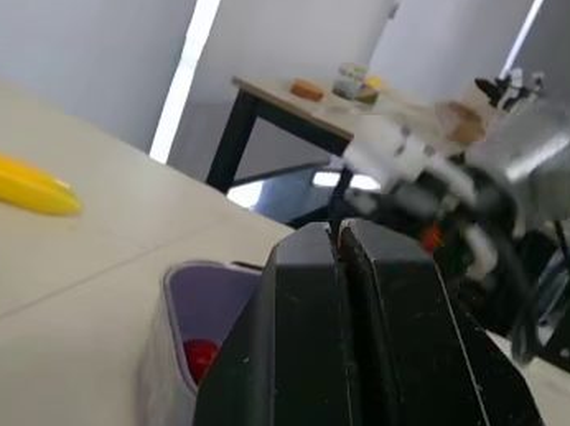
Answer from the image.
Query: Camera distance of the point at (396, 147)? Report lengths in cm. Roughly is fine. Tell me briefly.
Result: The depth of the point at (396, 147) is 34 cm.
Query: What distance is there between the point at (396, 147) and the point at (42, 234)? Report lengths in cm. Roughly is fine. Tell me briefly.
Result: The distance separating the point at (396, 147) and the point at (42, 234) is roughly 31 cm.
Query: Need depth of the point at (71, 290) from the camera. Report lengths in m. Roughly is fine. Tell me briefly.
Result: From the lens, the point at (71, 290) is about 0.45 m away.
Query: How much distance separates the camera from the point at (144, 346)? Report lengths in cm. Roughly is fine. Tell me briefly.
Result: Along the camera's viewing axis, the point at (144, 346) is 42 cm out.
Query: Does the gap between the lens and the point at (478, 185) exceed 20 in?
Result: No.
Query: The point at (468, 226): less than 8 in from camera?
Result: No.
